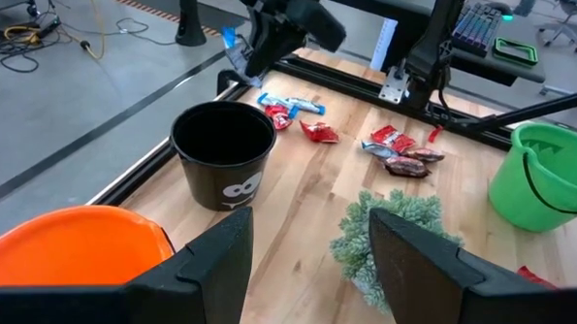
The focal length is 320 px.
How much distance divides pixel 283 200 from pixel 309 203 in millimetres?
44

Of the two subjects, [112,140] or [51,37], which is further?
[51,37]

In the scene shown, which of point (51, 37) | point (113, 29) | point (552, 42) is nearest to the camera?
point (51, 37)

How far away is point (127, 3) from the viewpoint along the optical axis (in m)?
3.134

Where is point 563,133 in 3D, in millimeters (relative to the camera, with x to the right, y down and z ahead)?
(475, -49, 543)

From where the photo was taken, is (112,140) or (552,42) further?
(552,42)

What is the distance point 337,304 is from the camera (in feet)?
1.328

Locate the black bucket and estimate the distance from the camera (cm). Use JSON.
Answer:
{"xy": [222, 154], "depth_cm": 54.0}

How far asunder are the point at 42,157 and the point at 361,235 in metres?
1.837

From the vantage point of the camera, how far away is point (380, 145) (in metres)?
0.624

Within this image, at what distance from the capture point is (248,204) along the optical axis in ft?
1.643

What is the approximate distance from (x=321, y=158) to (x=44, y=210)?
140.6 cm

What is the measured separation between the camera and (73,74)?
215.9 cm

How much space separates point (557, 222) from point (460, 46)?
63.9 centimetres

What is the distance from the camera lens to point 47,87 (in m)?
2.013

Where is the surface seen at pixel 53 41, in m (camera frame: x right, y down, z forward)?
(-1.849, -0.950, 2.435)

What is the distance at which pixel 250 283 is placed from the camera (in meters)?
0.408

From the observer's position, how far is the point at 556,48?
3.523 m
